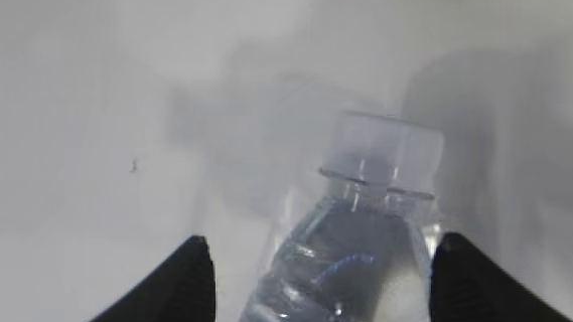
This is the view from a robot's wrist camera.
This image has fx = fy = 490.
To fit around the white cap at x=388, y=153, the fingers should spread 2 cm.
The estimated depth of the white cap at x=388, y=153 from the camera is 17 cm.
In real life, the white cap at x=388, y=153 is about 4 cm long.
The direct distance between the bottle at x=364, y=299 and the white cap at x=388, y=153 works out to 5 cm.
